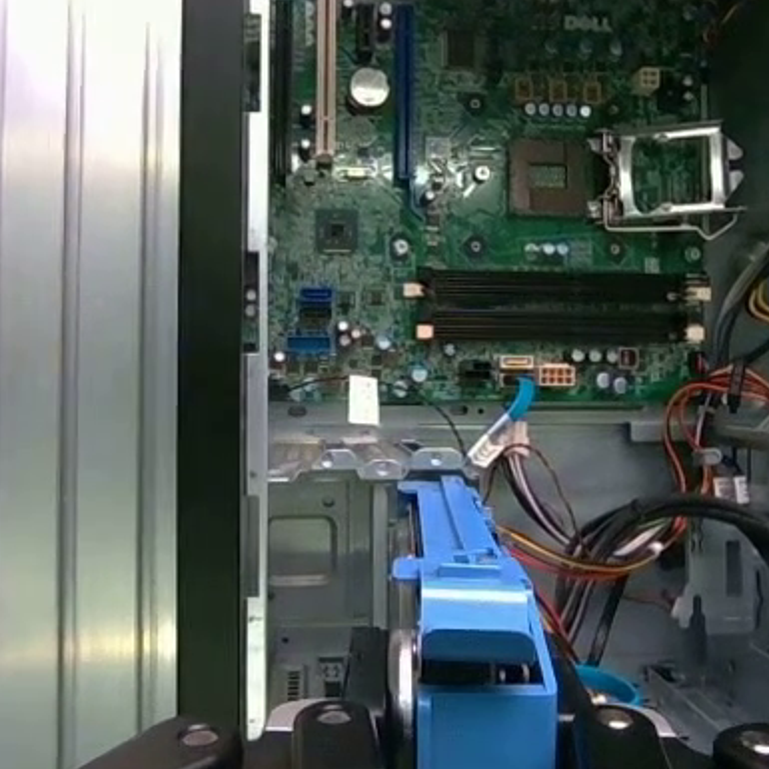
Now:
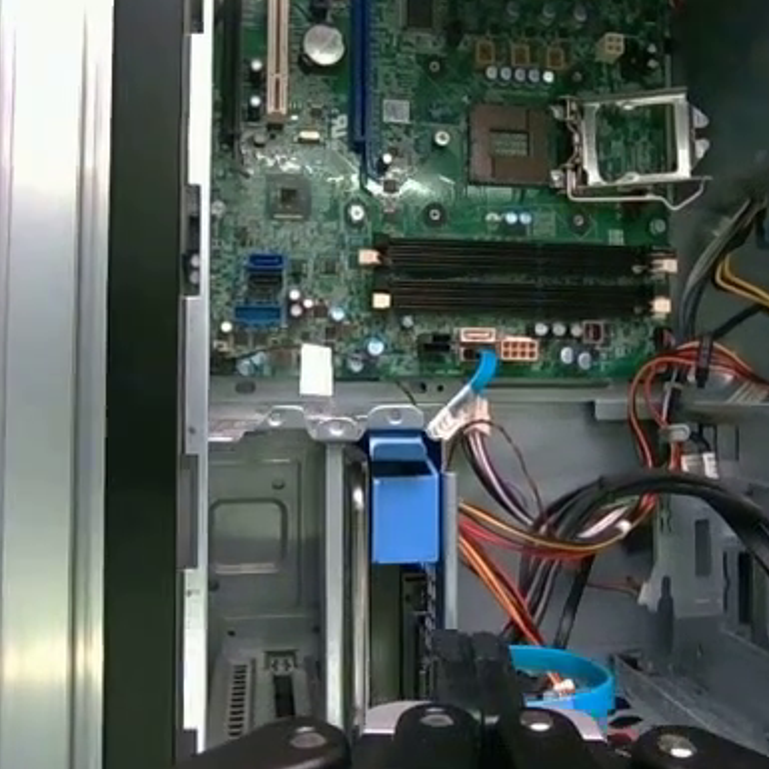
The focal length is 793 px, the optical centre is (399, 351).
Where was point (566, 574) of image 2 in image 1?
[601, 589]
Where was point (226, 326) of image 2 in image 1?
[279, 356]
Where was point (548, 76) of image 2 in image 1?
[585, 111]
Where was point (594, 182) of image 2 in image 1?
[630, 213]
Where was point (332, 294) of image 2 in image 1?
[378, 324]
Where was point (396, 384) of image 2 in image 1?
[438, 409]
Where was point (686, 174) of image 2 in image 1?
[720, 205]
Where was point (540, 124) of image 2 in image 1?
[577, 157]
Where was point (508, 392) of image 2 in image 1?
[546, 414]
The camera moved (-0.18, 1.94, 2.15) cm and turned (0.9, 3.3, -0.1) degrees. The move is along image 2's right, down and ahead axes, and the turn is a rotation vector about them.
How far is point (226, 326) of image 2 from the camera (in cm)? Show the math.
Match in image 1: (279, 356)
Lens distortion: small
Without the rotation = (279, 356) rotated by (-0.9, -3.3, 0.1) degrees = (232, 368)
Parallax in y = 368 - 326 = 42 px
Pixels from centre = 368 - 351 = 17 px
Depth = (focal length · move down - pixels from centre · move ahead) / parallax = (793 · 1.94 - 17 · 2.15) / 42 = (1538.42 - 36.55) / 42 = 1501.87 / 42 = 35.8 cm
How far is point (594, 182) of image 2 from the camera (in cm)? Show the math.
Match in image 1: (630, 213)
Lens distortion: small
Without the rotation = (630, 213) rotated by (-0.9, -3.3, 0.1) degrees = (581, 228)
Parallax in y = 228 - 182 = 46 px
Pixels from centre = 228 - 351 = -123 px
Depth = (focal length · move down - pixels from centre · move ahead) / parallax = (793 · 1.94 - (-123) · 2.15) / 46 = (1538.42 - (-264.45)) / 46 = 1802.87 / 46 = 39.2 cm
